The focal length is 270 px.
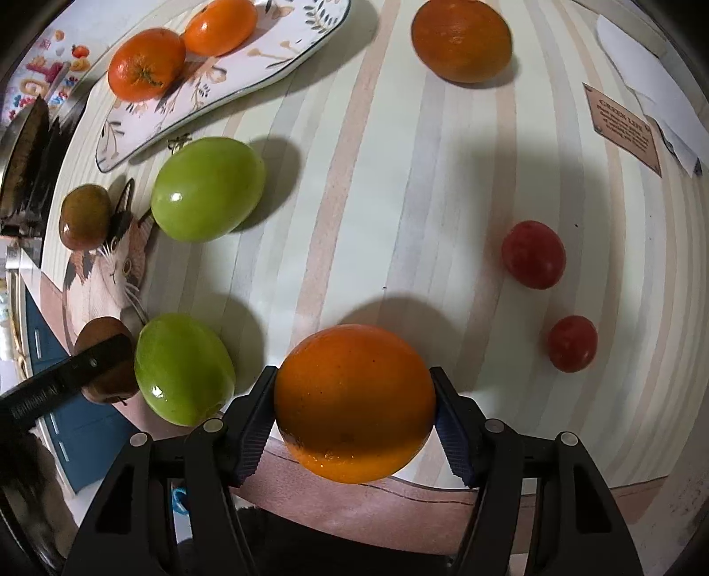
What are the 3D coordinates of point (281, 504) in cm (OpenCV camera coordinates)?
(-5.1, 14.5, 15.2)

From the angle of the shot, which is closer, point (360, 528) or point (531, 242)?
point (531, 242)

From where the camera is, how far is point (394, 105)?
0.12m

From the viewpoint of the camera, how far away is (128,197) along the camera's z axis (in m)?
0.17

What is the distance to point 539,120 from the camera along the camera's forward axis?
106 millimetres

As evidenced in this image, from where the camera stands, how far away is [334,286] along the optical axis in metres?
0.14

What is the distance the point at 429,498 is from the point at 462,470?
0.313 ft

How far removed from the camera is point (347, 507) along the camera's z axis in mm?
141

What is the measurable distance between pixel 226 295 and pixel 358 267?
8.1cm

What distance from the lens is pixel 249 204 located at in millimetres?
121

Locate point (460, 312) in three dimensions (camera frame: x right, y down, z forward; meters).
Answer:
(0.051, 0.005, 0.124)

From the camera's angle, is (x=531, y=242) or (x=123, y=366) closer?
(x=531, y=242)

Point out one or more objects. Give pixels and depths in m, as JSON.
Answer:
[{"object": "striped cloth", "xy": [399, 177], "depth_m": 0.127}]

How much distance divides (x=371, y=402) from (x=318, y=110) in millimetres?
156

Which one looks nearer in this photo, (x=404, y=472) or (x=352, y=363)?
(x=352, y=363)

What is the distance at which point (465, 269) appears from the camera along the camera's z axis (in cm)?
12.2

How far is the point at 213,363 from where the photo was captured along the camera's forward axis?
11.9 cm

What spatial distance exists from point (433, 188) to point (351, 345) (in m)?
0.09
